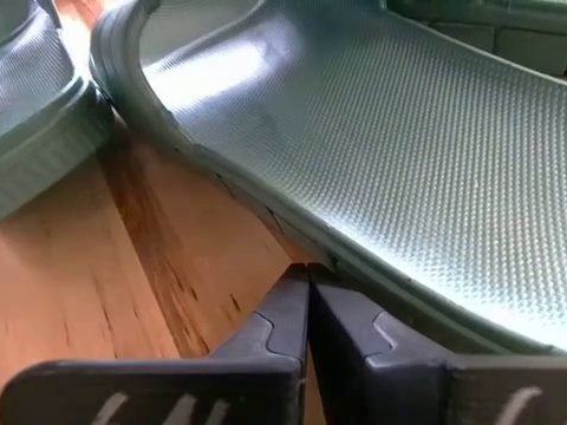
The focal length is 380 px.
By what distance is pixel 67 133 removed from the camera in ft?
0.50

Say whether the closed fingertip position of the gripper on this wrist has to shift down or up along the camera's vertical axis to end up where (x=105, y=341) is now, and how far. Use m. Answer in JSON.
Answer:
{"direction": "down", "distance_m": 0.023}

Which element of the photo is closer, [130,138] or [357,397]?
[357,397]

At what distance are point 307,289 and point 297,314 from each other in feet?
0.04

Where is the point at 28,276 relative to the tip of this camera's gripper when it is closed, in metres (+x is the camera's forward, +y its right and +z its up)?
(0.035, -0.106, -0.006)

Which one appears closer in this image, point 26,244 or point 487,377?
point 487,377

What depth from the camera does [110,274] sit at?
136 mm

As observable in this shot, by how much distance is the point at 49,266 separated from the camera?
14.5 centimetres

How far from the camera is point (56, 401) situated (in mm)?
35

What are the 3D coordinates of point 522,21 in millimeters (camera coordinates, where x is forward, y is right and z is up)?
(141, 87, 69)

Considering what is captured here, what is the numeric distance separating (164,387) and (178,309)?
91 millimetres

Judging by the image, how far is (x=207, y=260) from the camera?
131 millimetres

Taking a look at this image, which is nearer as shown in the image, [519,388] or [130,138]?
[519,388]

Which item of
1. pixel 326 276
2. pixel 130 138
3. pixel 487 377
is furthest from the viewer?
pixel 130 138

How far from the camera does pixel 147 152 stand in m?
0.17

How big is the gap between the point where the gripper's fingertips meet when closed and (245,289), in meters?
0.02

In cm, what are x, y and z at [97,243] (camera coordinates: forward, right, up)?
(14.7, -7.3, -1.2)

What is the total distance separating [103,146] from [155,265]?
8.4 centimetres

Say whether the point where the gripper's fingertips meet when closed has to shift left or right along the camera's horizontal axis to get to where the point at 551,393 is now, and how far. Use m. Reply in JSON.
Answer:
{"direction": "right", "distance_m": 0.018}

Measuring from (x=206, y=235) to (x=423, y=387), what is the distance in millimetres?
107

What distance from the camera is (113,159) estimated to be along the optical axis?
177mm

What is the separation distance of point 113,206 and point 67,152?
0.03m

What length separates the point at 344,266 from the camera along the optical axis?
0.334ft

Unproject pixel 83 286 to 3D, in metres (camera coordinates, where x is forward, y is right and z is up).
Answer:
(0.136, -0.073, -0.027)

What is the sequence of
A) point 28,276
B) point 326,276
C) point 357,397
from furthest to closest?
1. point 28,276
2. point 326,276
3. point 357,397

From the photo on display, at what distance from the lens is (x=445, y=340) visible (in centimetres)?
9.0

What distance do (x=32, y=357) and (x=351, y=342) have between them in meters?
0.11
